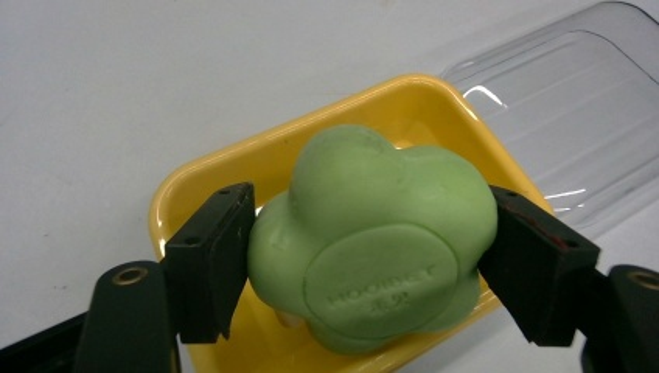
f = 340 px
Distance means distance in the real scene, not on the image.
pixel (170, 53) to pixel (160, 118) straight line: 5.7cm
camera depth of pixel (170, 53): 24.3cm
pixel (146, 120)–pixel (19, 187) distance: 8.0cm
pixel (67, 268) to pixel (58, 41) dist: 16.9cm
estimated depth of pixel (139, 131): 21.6cm
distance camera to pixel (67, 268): 18.1cm
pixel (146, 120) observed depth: 22.0cm
